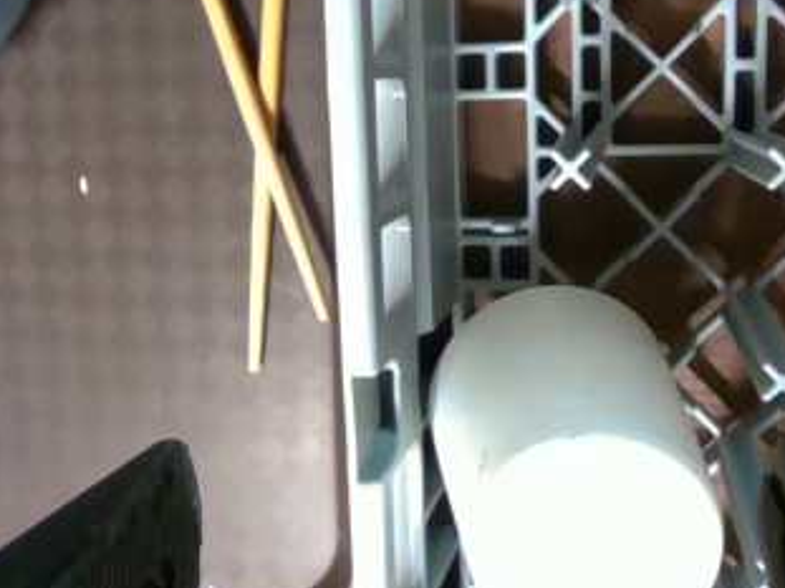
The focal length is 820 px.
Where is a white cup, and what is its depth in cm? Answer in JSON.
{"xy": [566, 450], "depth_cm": 17.9}
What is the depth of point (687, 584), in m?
0.185
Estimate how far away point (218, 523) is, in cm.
34.2
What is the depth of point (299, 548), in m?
0.337
